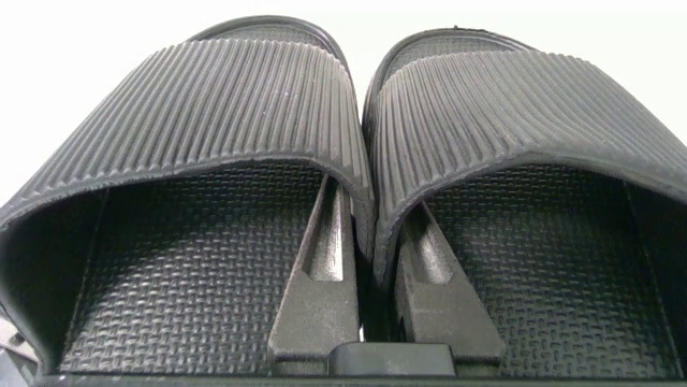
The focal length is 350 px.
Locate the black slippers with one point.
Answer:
(247, 118)

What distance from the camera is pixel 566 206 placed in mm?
109

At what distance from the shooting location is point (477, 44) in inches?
5.98

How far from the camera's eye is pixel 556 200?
0.363 ft

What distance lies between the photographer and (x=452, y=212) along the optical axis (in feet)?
0.354

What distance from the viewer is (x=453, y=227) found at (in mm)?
108

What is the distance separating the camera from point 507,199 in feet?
0.367
